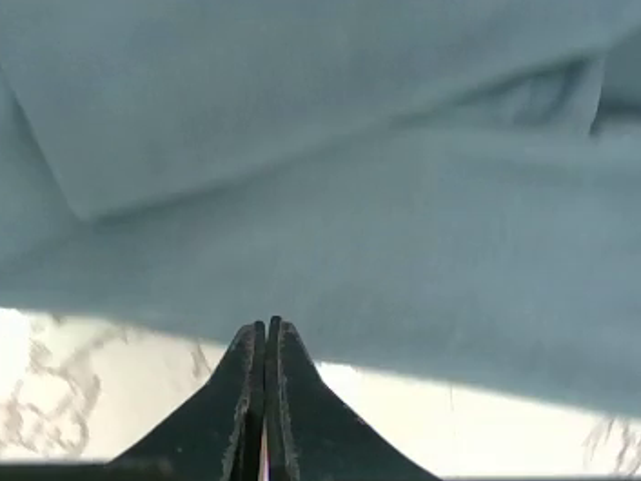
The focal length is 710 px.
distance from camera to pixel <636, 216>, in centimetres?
~26.7 cm
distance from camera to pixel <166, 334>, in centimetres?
~23.3 cm
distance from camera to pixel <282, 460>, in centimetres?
~8.0 cm
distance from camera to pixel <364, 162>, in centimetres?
~23.7 cm
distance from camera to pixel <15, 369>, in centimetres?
~22.2 cm
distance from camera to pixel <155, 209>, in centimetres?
~22.2 cm
